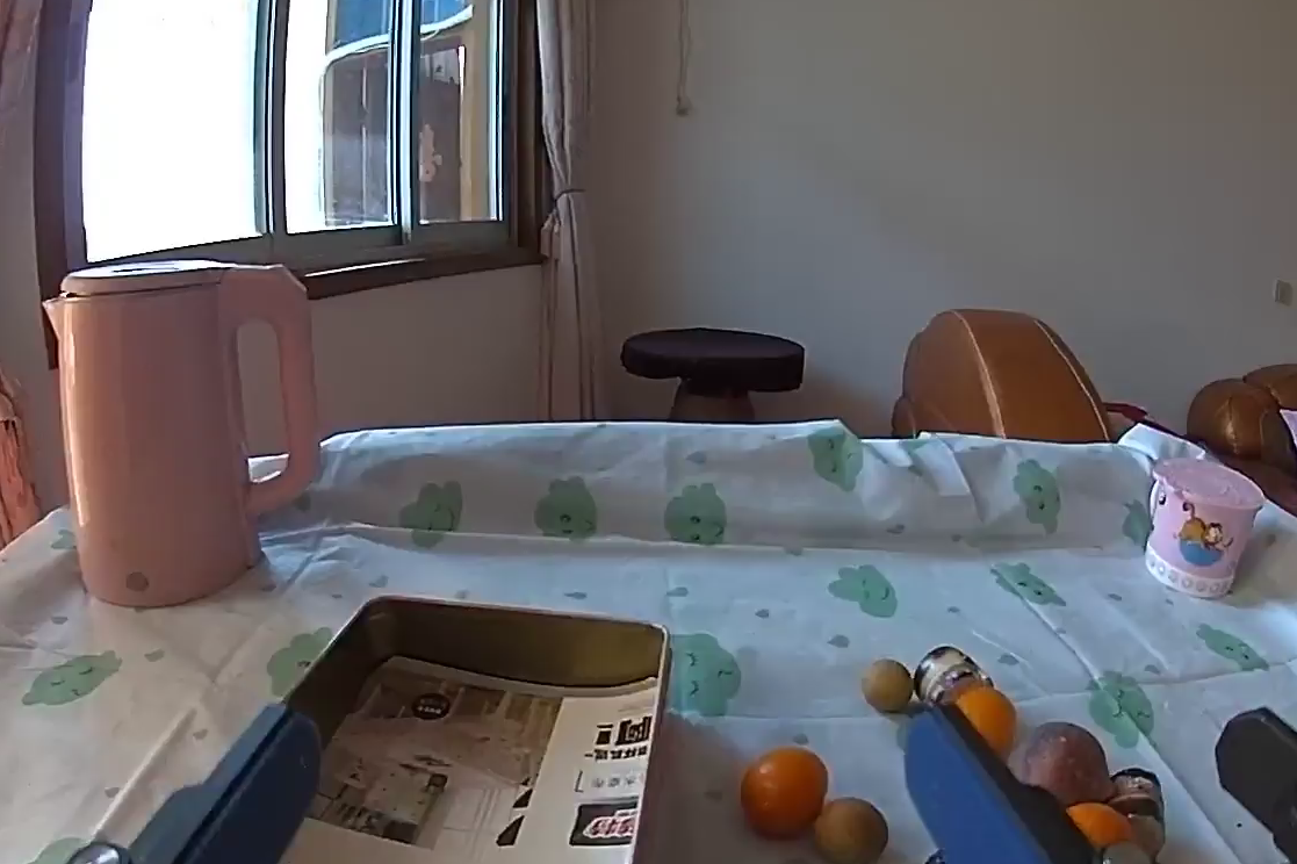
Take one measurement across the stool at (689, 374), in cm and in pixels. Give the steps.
True size ≈ 56.1 cm
Opposite edges: (626, 372), (803, 378)
Size in pixels = √((803 − 626)² + (378 − 372)²) = 177 px
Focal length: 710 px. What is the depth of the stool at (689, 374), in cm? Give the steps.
Depth = focal length × true size ÷ size in pixels = 710 × 56.1 ÷ 177 = 225.0 cm
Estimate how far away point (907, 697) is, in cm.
32.1
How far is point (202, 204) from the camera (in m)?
1.189
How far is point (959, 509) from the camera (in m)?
0.497
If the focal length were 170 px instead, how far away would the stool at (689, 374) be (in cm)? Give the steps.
Depth = focal length × true size ÷ size in pixels = 170 × 56.1 ÷ 177 = 53.9 cm
